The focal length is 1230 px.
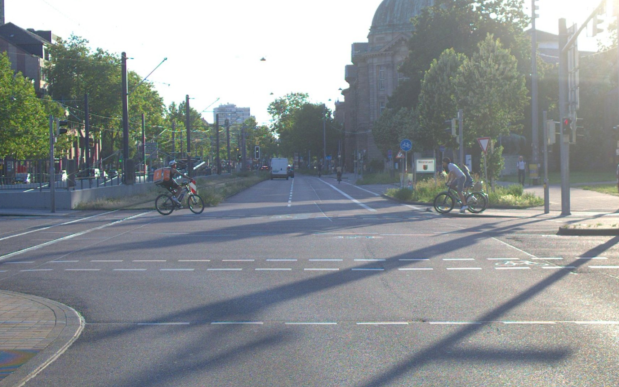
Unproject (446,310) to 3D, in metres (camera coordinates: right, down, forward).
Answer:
(1.47, 1.25, 13.22)

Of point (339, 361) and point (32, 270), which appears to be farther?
point (32, 270)

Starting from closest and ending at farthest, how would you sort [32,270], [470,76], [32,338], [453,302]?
[32,338] → [453,302] → [32,270] → [470,76]

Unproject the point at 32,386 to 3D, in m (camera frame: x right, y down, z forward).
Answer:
(-1.93, 1.34, 8.65)

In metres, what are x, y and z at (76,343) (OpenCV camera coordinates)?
(-2.01, 1.29, 10.67)

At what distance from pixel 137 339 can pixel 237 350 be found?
1205mm

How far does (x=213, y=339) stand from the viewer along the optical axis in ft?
36.5

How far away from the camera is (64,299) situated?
47.2ft

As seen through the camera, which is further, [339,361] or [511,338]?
[511,338]

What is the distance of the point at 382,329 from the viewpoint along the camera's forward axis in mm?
11661

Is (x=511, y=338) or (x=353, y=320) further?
(x=353, y=320)

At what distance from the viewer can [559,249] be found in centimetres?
2215

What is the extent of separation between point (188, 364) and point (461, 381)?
85.3 inches

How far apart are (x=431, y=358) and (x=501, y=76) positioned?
4630 cm

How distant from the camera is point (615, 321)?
487 inches

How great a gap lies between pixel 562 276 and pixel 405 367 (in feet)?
26.5

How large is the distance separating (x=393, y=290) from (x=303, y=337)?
434 centimetres

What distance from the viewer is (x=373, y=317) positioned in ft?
41.2

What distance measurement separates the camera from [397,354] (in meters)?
10.2

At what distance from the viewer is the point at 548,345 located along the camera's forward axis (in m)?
10.7

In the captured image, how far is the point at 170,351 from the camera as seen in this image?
10.3 m

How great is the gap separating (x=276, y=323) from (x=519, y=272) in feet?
21.9

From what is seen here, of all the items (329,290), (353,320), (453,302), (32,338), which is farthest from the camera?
(329,290)
